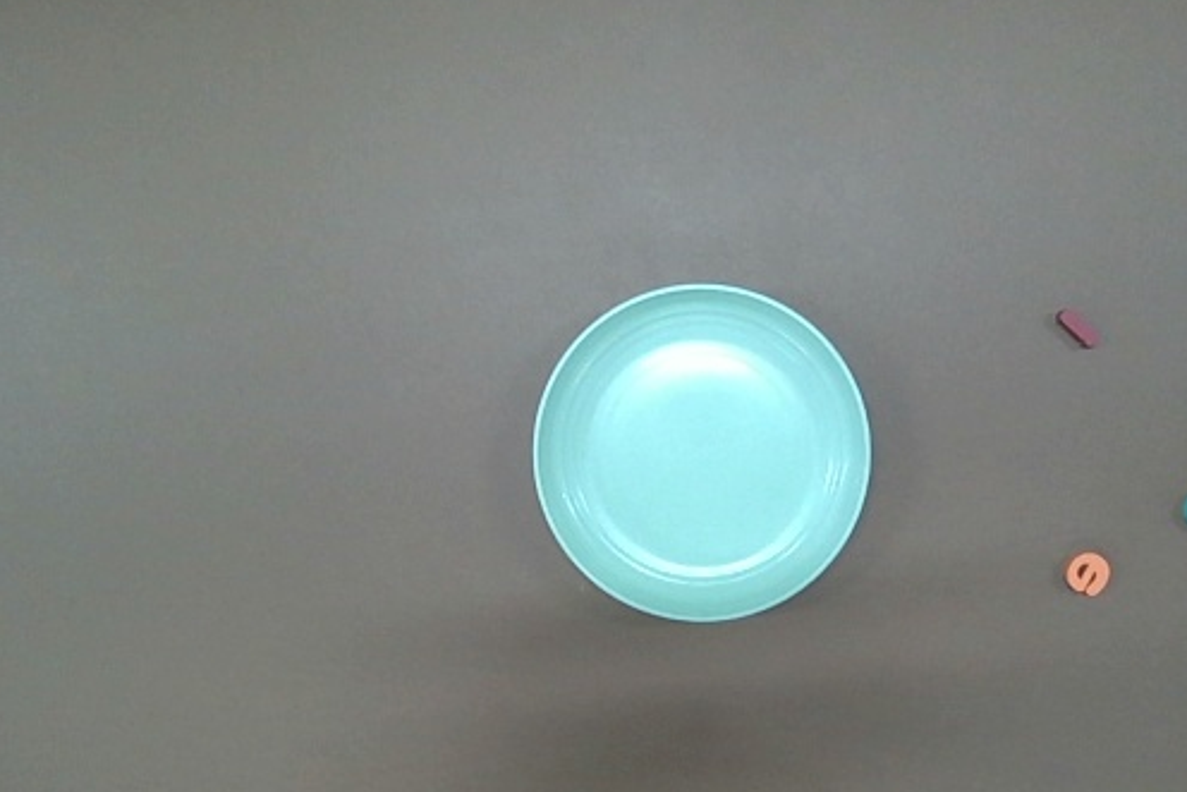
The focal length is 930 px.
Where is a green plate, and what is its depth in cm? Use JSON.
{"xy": [702, 451], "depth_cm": 56.1}
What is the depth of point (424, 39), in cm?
53.6
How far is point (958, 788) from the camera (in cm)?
59.4
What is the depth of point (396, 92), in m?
0.541
